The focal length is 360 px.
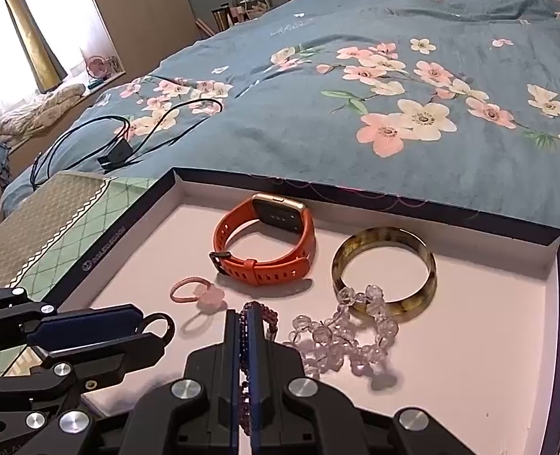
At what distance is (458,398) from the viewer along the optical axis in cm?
14.0

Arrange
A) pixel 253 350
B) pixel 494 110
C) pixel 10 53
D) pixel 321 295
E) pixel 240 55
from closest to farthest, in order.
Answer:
pixel 253 350
pixel 321 295
pixel 494 110
pixel 240 55
pixel 10 53

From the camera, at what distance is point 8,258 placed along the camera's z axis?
0.314m

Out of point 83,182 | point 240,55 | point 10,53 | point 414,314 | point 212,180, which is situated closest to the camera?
point 414,314

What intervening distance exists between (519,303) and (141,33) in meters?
2.701

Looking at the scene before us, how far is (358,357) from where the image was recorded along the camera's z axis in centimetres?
16.4

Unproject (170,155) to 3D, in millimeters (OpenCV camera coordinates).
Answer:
(-167, -111, 523)

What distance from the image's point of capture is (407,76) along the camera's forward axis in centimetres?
54.5

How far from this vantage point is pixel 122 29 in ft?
6.619

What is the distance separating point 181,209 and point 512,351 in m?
0.267

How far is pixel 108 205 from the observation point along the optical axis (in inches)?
13.21

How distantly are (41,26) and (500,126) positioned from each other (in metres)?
2.668

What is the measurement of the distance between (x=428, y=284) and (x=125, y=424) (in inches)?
6.44

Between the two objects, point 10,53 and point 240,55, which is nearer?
point 240,55

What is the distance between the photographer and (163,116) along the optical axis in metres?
0.774

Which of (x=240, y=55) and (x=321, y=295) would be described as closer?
(x=321, y=295)

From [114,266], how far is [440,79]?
2.006ft

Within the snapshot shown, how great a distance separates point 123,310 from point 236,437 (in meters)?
0.115

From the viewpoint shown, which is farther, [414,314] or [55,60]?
[55,60]

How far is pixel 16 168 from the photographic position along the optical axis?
5.395ft

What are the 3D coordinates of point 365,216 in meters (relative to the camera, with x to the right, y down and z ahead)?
(0.055, -0.007, 0.224)

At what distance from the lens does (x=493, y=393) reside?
0.448ft

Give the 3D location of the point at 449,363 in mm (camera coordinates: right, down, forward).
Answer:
(86, 67, 155)
